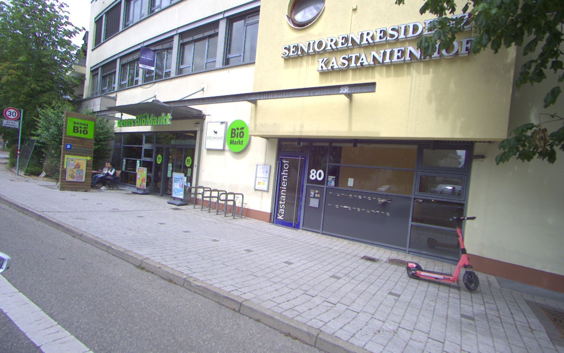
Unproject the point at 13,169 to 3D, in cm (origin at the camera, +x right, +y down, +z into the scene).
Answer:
(-1640, -87, 1763)

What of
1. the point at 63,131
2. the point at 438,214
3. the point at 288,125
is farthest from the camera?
the point at 63,131

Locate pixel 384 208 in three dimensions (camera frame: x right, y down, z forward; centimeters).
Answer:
(264, 59, 758)

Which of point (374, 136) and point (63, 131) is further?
point (63, 131)

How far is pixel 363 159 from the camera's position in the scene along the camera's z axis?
9440 mm

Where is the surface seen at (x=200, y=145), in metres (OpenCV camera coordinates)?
(-3.23, -1.45, 11.37)

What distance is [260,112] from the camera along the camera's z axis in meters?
8.74

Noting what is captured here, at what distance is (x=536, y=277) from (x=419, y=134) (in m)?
3.61

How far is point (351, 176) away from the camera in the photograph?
9.64m

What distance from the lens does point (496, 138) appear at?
5.69 m

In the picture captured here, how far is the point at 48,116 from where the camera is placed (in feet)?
44.2

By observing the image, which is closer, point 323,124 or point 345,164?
point 323,124

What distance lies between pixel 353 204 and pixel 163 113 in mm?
7306

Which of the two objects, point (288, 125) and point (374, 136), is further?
point (288, 125)

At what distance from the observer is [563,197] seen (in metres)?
5.76

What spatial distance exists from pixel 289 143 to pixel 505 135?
6.00 metres

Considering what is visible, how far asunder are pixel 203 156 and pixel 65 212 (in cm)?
495

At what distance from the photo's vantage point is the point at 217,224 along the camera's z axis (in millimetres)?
8488

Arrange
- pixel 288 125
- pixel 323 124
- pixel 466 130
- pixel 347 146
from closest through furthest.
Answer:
pixel 466 130 → pixel 323 124 → pixel 288 125 → pixel 347 146

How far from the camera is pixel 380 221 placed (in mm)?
7606

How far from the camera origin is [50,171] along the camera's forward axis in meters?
14.3

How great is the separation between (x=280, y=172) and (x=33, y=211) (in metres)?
6.48

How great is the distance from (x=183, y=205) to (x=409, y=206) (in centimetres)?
796
